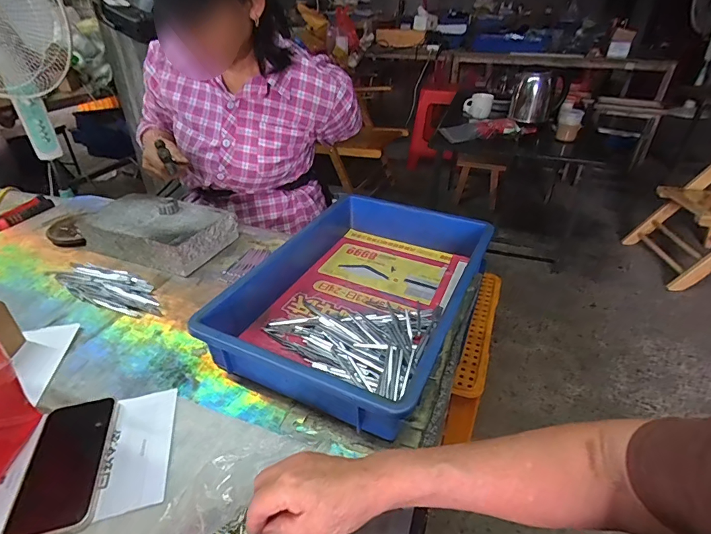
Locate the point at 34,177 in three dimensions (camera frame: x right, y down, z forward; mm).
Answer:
(-1317, -368, 1703)

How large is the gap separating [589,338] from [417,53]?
177.7 cm

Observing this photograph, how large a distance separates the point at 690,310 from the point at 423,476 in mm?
1401

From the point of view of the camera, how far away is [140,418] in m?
0.47

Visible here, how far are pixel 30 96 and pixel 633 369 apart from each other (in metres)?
1.77

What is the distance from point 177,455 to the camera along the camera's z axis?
436 mm

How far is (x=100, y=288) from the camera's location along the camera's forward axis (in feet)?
2.12

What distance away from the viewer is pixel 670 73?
159.0 centimetres

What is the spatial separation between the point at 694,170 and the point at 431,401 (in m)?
2.34

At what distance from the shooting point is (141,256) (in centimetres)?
71.4

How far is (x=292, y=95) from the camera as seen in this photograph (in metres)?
0.77

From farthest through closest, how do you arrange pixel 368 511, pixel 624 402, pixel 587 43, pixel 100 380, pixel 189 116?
1. pixel 587 43
2. pixel 624 402
3. pixel 189 116
4. pixel 100 380
5. pixel 368 511

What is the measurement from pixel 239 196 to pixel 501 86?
1.17m

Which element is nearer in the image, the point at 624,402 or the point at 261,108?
the point at 261,108

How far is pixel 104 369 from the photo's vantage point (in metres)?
0.53

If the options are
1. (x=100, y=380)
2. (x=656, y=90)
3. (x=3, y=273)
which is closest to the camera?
(x=100, y=380)

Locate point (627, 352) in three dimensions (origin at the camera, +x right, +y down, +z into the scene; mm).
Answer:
(794, 250, 1211)

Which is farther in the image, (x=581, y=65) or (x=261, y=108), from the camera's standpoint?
(x=581, y=65)

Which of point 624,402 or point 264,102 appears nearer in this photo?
point 264,102

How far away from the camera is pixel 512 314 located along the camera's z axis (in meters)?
1.36

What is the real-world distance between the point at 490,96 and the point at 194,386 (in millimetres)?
1460

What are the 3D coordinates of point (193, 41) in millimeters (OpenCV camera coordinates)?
(-261, -363, 667)

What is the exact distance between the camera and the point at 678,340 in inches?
48.01
